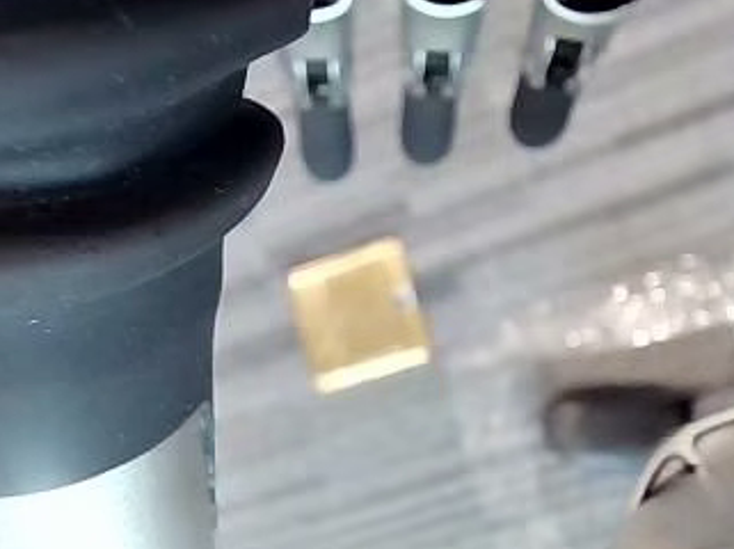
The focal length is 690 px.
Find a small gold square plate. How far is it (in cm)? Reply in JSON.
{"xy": [357, 316], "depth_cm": 62.2}
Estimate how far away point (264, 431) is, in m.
0.63
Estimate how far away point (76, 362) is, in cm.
6.4
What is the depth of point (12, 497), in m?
0.07
